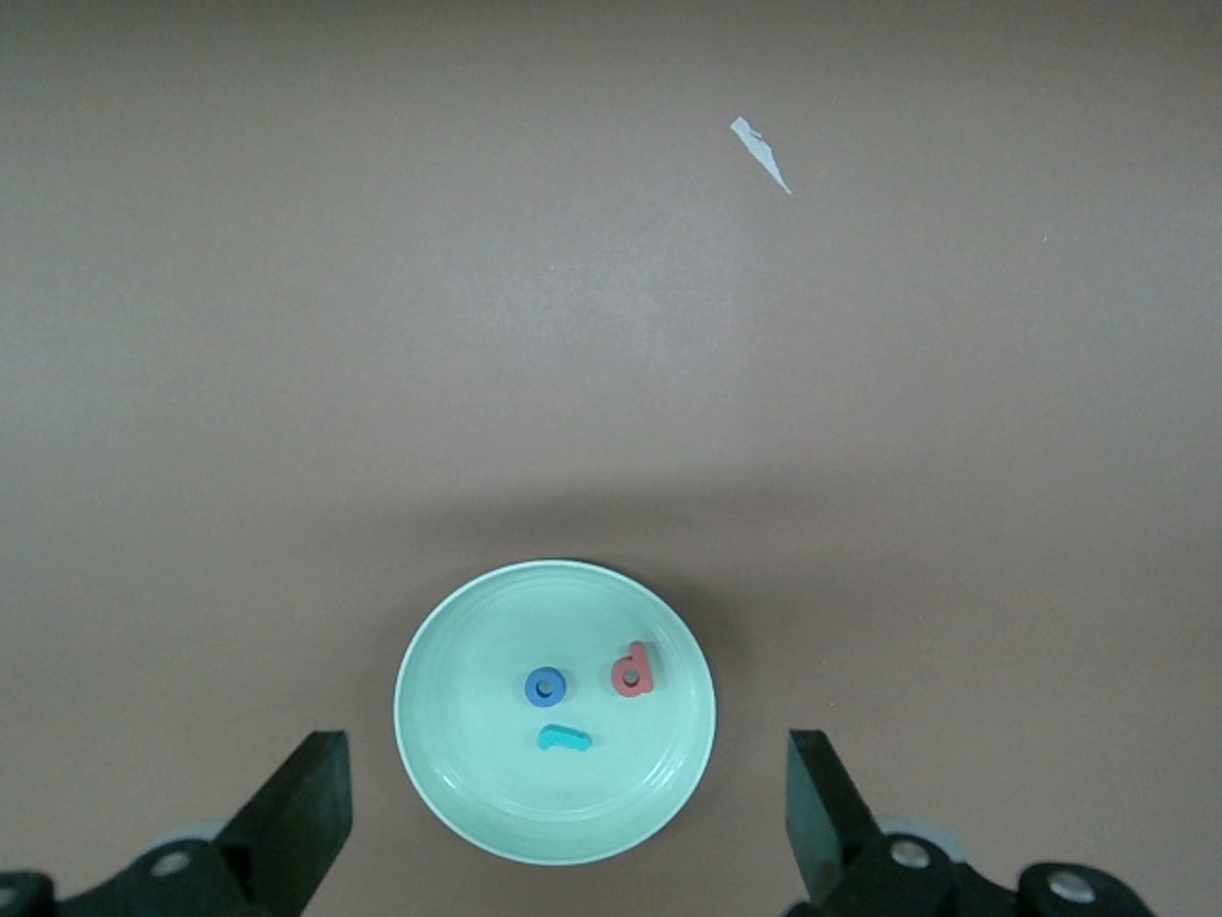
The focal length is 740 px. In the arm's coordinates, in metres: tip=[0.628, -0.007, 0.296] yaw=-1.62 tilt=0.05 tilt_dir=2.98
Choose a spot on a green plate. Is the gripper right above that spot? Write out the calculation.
Green plate: pixel (562, 803)
Spot straight below the gripper: (603, 499)
Error right in the image ≈ -0.031 m
Error up in the image ≈ -0.198 m
Image right, in the arm's axes = (cos(yaw), sin(yaw)) = (cos(-1.62), sin(-1.62)) = (-0.049, -0.999)
Image up, in the arm's axes = (-sin(yaw), cos(yaw)) = (0.999, -0.049)
Move = error right × image right + error up × image up = -0.031 × (-0.049, -0.999) + (-0.198) × (0.999, -0.049) = (-0.196, 0.041) m
Target = tip + move = (0.628, -0.007) + (-0.196, 0.041) = (0.432, 0.034) m
Length of the move = √((-0.196)² + 0.041²) = 0.200 m
Lined up (within 0.02 m)? 0.200 ≥ 0.02, so no
